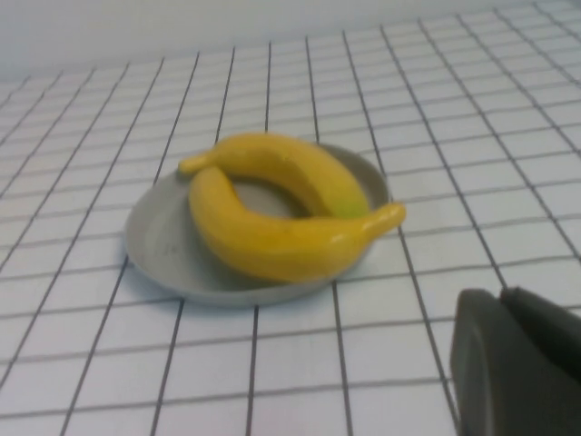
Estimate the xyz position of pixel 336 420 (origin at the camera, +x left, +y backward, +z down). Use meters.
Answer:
(-0.023, -0.267, 0.092)

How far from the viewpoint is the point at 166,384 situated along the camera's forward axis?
0.984 feet

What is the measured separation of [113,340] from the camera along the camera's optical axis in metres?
0.333

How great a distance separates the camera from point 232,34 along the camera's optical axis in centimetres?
73.2

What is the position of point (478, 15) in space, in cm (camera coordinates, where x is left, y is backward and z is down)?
(-24.1, -70.3, -27.1)

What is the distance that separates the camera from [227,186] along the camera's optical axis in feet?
1.284

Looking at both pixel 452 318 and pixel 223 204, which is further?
pixel 223 204

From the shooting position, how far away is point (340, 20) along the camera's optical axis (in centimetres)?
72.3

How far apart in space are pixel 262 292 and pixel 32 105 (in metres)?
0.500

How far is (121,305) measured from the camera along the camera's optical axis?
1.173 feet

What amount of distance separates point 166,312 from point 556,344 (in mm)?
282

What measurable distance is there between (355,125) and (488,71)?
16.6 cm

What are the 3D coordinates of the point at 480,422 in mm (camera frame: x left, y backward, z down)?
(-35, -101, 35)

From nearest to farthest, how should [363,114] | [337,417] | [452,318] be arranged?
[337,417]
[452,318]
[363,114]

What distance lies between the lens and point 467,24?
2.240 feet

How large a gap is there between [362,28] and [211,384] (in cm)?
57.0

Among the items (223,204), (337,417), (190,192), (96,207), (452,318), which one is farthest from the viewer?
(96,207)

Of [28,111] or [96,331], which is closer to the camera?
[96,331]

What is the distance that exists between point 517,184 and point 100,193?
33.9 centimetres

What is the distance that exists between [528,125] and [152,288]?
0.335 m

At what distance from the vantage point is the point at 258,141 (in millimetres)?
428

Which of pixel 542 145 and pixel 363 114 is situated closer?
pixel 542 145

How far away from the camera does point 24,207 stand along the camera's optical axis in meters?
0.479
